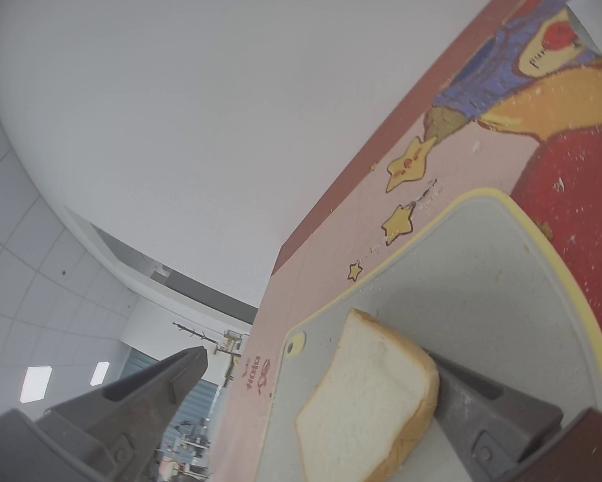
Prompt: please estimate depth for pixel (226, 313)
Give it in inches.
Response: The camera is 99.6in from pixel (226, 313).

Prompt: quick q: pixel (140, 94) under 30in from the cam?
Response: yes

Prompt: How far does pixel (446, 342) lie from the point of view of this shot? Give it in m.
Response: It's about 0.074m away.

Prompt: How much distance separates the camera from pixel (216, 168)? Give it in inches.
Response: Roughly 18.4in from the viewpoint.

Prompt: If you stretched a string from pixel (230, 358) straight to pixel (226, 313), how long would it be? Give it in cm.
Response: About 108.6cm apart.

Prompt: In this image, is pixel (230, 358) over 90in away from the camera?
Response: yes

